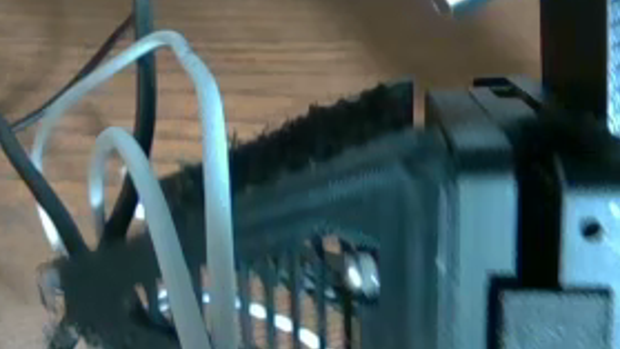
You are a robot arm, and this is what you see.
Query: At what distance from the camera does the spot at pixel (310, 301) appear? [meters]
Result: Close to 0.129 m.
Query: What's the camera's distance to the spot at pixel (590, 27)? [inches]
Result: Around 5.4 in.
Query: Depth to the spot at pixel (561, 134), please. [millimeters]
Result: Somewhere near 128 mm.
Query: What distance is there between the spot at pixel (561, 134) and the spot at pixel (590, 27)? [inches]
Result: Close to 0.9 in.
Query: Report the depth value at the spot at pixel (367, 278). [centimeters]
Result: Its depth is about 12.0 cm.
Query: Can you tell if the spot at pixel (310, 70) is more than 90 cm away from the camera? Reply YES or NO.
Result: NO
